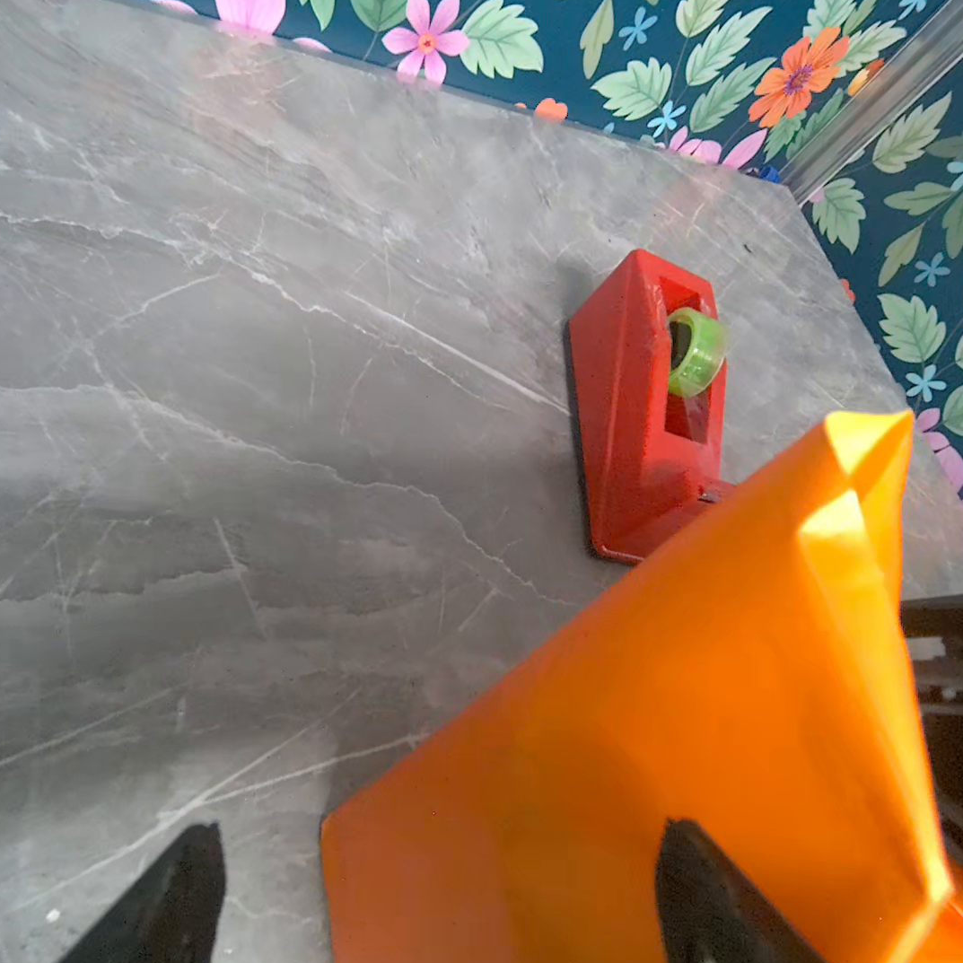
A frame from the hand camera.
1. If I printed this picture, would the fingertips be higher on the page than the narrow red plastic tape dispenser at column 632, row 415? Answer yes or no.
No.
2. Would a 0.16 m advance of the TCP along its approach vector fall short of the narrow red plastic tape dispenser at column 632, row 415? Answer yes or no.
Yes
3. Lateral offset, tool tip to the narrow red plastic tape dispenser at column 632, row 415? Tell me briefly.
About 0.092 m to the right.
